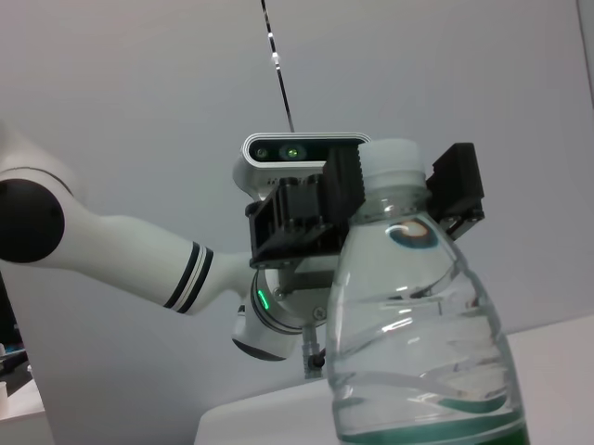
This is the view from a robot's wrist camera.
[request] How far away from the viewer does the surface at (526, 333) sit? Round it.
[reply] 0.79 m.
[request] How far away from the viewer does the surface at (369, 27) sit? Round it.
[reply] 0.74 m.
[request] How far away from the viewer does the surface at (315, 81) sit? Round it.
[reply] 0.74 m.
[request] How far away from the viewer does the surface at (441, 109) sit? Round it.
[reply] 0.76 m.
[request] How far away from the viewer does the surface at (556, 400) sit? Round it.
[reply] 0.59 m.
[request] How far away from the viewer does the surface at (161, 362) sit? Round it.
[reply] 0.74 m.
